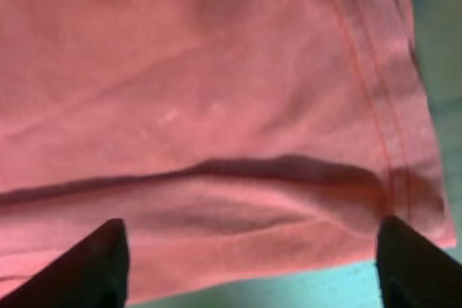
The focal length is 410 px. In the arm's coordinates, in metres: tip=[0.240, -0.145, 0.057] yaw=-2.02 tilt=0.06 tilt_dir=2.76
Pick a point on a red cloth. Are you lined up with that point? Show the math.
Red cloth: pixel (136, 64)
Where the gripper would land: (249, 102)
Gap right in the picture ≈ -0.041 m
Gap up in the picture ≈ 0.016 m
Picture right, in the arm's axes = (cos(yaw), sin(yaw)) = (cos(-2.02), sin(-2.02)) = (-0.434, -0.901)
Picture up, in the arm's axes = (-sin(yaw), cos(yaw)) = (0.901, -0.434)
Move = gap right · picture right + gap up · picture up = -0.041 · (-0.434, -0.901) + 0.016 · (0.901, -0.434) = (0.032, 0.030) m
Target = tip + move = (0.240, -0.145) + (0.032, 0.030) = (0.272, -0.115) m
Length of the move = √(0.032² + 0.030²) = 0.044 m
Lined up (within 0.02 m)? 0.044 ≥ 0.02, so no
